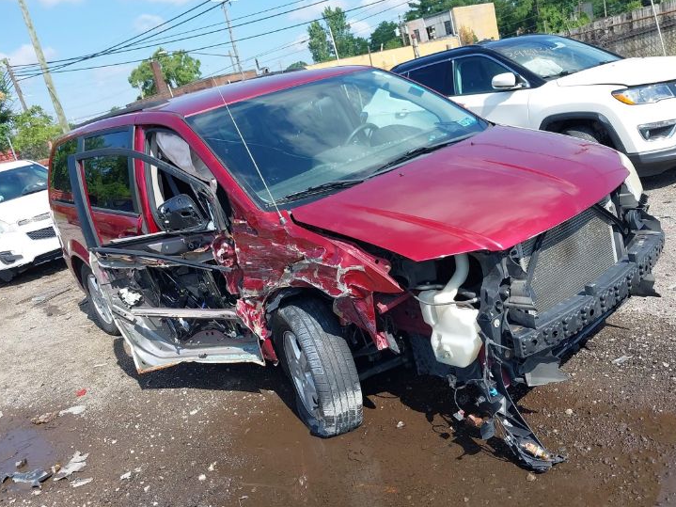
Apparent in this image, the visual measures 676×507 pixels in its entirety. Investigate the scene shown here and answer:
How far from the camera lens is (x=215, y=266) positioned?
3.96 metres

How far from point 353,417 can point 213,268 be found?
4.12ft

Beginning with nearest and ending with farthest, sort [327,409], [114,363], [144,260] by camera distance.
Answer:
[327,409] → [144,260] → [114,363]

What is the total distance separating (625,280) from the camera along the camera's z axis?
328 cm

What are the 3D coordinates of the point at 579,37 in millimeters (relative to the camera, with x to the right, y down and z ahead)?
(8864, -7929, 23026)

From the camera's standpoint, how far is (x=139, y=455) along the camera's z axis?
4219mm

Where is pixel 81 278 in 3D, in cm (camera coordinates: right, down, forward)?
(-267, 27, 667)

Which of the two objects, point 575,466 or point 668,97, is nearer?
point 575,466

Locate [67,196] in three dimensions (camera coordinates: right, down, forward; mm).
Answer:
(-2602, -550, 6177)

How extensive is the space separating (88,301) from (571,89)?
623 cm

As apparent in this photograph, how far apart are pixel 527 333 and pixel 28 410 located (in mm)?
4460

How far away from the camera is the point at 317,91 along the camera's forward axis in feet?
14.7

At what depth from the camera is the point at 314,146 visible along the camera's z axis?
13.2ft

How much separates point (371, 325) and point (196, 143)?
1.69 m

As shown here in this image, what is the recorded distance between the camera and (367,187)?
3487 mm

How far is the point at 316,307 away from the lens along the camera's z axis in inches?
142

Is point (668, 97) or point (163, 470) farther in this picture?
point (668, 97)

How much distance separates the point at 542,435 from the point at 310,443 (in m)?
1.36

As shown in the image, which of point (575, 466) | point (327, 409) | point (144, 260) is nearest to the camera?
point (575, 466)

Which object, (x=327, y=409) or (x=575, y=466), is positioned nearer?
(x=575, y=466)

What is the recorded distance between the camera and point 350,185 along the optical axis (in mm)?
3590

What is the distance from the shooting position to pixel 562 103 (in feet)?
22.0

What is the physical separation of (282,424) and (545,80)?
16.5 ft
